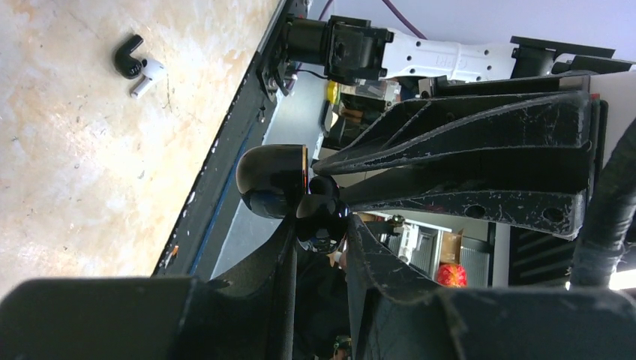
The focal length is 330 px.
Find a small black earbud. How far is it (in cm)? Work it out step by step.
Position in the image: (129, 67)
Endpoints: (128, 40), (128, 78)
Size in the image = 78 - 40 = 38 px
Actual size ≈ 2.5 cm
Depth = focal length · actual size / size in the image = 330 · 2.5 / 38 = 21.7 cm
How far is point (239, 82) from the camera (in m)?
0.390
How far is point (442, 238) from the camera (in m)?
3.922
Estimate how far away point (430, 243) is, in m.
3.960
